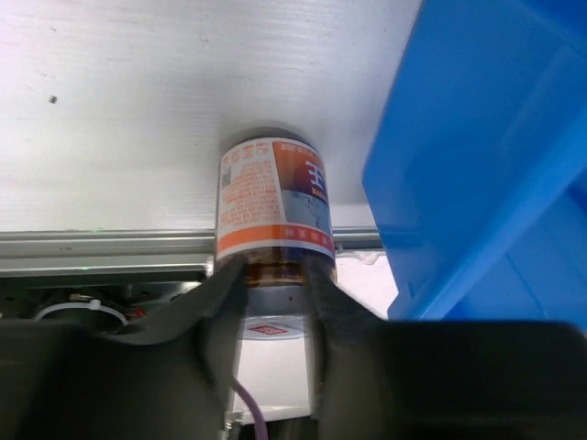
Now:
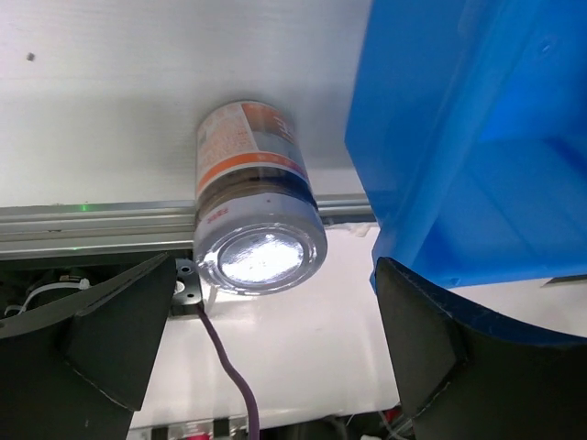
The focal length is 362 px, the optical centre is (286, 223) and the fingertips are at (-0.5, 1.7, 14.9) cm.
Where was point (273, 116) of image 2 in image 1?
[305, 162]
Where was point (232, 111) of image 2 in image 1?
[261, 152]
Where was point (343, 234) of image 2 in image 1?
[352, 262]
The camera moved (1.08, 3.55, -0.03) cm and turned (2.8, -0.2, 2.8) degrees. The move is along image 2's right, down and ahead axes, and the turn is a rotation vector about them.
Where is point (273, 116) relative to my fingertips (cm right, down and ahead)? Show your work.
In image 1: (305, 162)
Lens distortion: small
With the camera's turn undone = (305, 162) rotated by (-2.8, 0.2, -2.8) degrees = (304, 179)
Parallax in y = 179 − 116 = 63 px
Pixels from centre = 179 − 223 = -44 px
Depth = (focal length × move down − pixels from centre × move ahead) / parallax = (362 × 3.55 − (-44) × (-0.03)) / 63 = (1285.1 − 1.32) / 63 = 1283.78 / 63 = 20.4 cm
Right of the camera = (x − centre x) × depth / focal length = (273 − 286) × 20.4 / 362 = -0.7 cm
Down from the camera = (y − centre y) × depth / focal length = (116 − 223) × 20.4 / 362 = -6.0 cm
From the fingertips = (right, down, depth) − fingertips = (-0.7, -6.0, 20.4) − (-0.5, 1.7, 14.9) = (-0.2, -7.7, 5.5) cm
Between the fingers? no
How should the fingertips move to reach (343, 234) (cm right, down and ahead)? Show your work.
In image 1: (352, 262)
Lens distortion: small
With the camera's turn undone = (352, 262) rotated by (-2.8, 0.2, -2.8) degrees = (356, 277)
Parallax in y = 277 − 234 = 43 px
Pixels from centre = 277 − 223 = 54 px
Depth = (focal length × move down − pixels from centre × move ahead) / parallax = (362 × 3.55 − 54 × (-0.03)) / 43 = (1285.1 − (-1.62)) / 43 = 1286.72 / 43 = 29.9 cm
Right of the camera = (x − centre x) × depth / focal length = (343 − 286) × 29.9 / 362 = 4.7 cm
Down from the camera = (y − centre y) × depth / focal length = (234 − 223) × 29.9 / 362 = 0.9 cm
From the fingertips = (right, down, depth) − fingertips = (4.7, 0.9, 29.9) − (-0.5, 1.7, 14.9) = (5.2, -0.8, 15.0) cm
Between the fingers? no
